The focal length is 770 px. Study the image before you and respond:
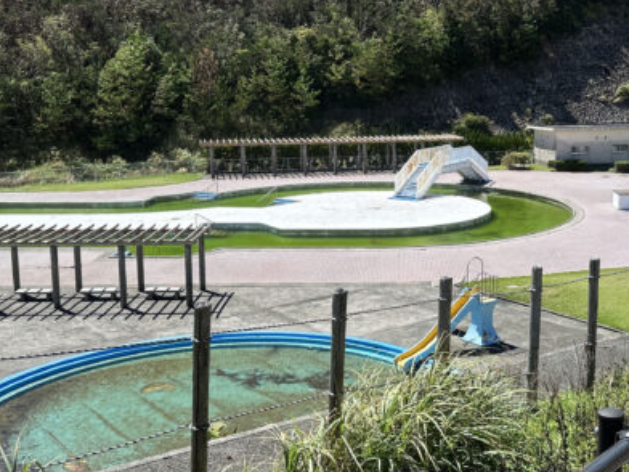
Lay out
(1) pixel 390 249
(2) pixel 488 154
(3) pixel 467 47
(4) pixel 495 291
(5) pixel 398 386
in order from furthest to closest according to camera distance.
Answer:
(3) pixel 467 47 → (2) pixel 488 154 → (1) pixel 390 249 → (4) pixel 495 291 → (5) pixel 398 386

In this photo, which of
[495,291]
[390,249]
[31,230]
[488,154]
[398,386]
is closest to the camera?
[398,386]

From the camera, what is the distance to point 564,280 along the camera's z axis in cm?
1786

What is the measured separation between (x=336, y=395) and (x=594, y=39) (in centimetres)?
5925

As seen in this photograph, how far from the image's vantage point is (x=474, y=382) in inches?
253

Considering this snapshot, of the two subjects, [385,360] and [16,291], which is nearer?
[385,360]

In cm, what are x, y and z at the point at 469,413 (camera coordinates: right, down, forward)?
(119, 135, 581)

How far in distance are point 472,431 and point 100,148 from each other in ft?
145

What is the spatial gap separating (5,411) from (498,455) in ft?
27.4

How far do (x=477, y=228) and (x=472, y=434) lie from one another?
21.4 metres

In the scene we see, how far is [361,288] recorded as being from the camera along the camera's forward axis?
17.3 m

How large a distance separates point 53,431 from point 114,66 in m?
40.1

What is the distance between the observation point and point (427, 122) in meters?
52.7

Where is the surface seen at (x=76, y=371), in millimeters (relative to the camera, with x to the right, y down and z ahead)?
(-3828, 2200, 13056)

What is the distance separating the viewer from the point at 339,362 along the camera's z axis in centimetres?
574

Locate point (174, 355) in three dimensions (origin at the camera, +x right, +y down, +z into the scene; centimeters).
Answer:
(-244, 211, 1398)

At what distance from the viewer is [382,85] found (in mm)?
52086

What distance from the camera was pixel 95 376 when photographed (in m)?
13.0

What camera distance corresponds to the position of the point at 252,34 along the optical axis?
54627mm

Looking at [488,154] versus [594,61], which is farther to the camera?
[594,61]

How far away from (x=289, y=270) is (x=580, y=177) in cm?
2401

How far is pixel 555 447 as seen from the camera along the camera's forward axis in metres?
5.58

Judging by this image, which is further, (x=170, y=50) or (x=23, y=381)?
(x=170, y=50)
